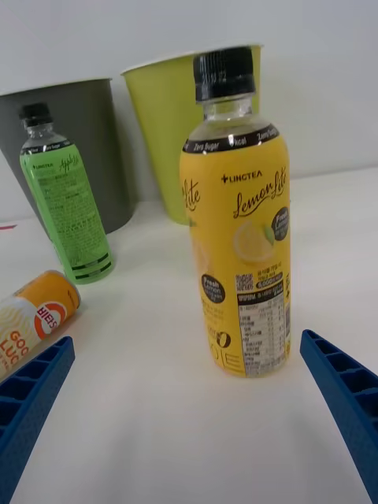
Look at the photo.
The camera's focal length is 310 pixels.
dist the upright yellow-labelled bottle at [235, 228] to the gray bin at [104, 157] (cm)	37.1
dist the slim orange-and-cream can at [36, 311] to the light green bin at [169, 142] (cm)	28.2
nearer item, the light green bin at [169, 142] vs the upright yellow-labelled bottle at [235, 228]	upright yellow-labelled bottle
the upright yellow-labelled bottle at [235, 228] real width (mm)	59
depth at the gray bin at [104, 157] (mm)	476
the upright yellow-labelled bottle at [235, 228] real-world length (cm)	20.6
